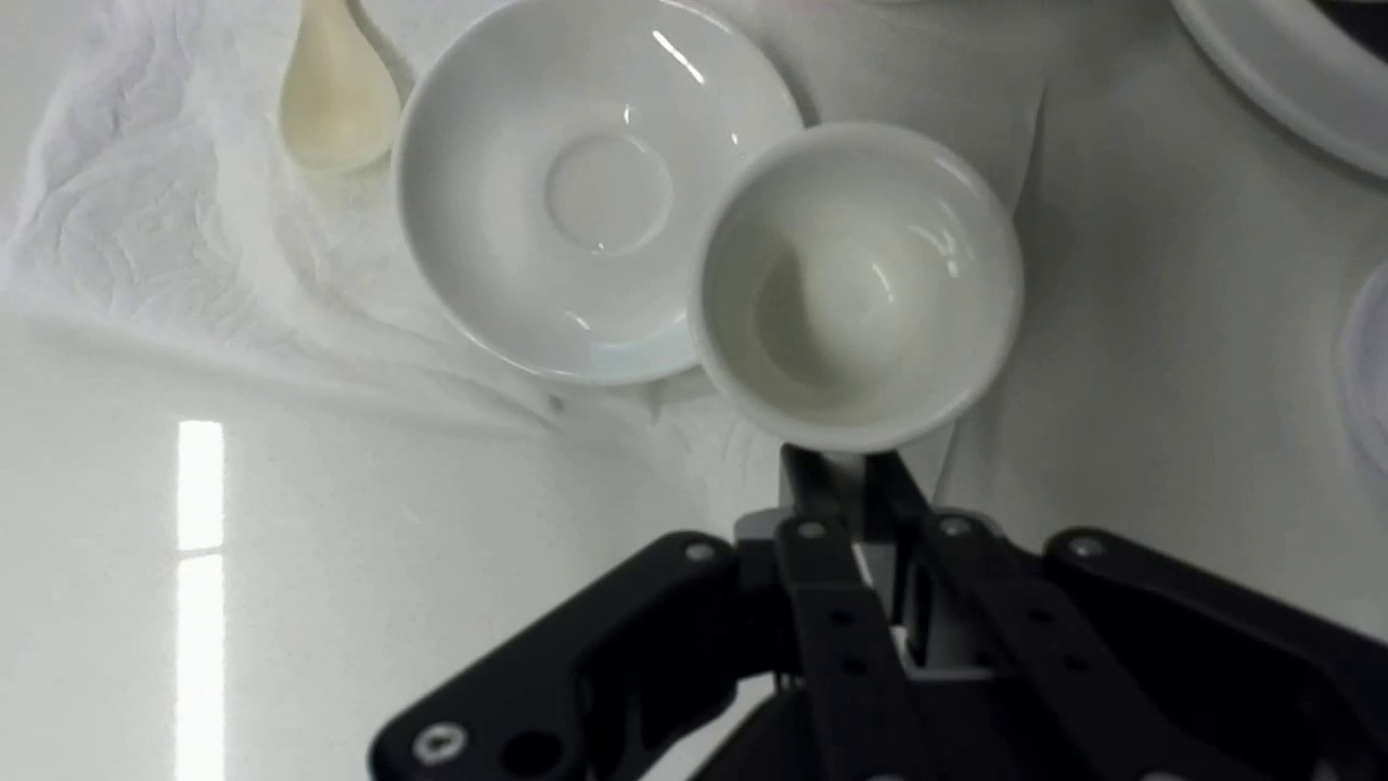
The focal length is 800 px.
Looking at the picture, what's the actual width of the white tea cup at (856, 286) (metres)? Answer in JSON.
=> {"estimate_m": 0.064}
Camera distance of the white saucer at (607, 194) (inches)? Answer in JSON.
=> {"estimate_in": 9.3}
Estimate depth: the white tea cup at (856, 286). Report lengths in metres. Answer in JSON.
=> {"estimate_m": 0.189}
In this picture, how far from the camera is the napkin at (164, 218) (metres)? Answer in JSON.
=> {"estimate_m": 0.236}
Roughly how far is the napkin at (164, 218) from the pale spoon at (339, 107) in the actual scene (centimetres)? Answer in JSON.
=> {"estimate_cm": 6.1}
